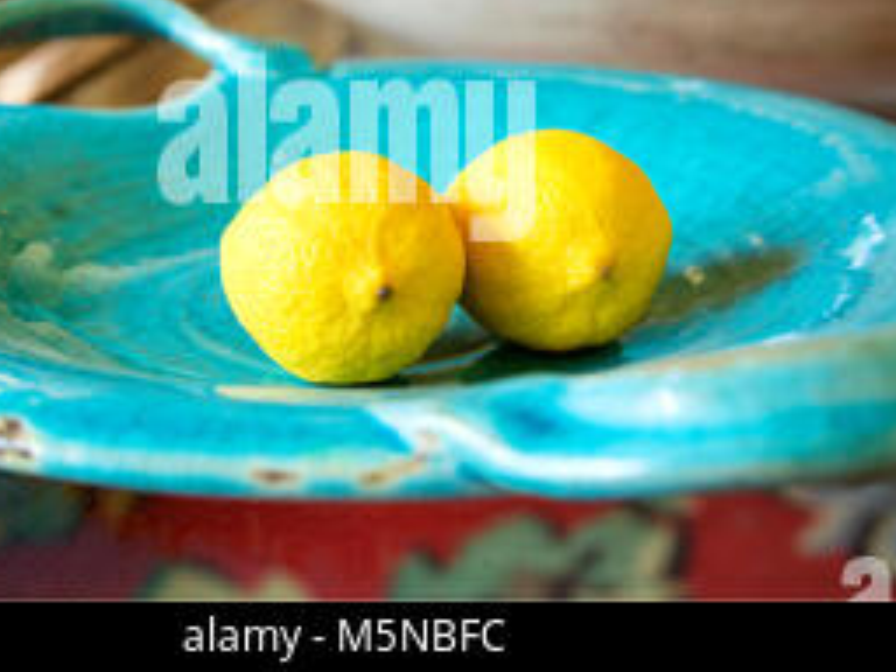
Q: What is the distance between the yellow lemon seen at (344, 267) and the platter handle seen at (78, 19), measured point to point? No need to be exact.
A: 30cm
Q: Depth reading at the platter handle seen at (78, 19)? No need to be exact.
A: 89cm
Q: What distance separates the yellow lemon seen at (344, 267) from the camera? No need to be exact.
A: 62cm
Q: What is the distance between the camera and point (173, 134)? No need to be exact.
A: 79cm
Q: How far is point (78, 435) away from point (474, 22)? No need to be exact.
A: 40cm
Q: Straight-line distance, point (341, 278) to point (173, 134)? No need to be exact.
A: 19cm
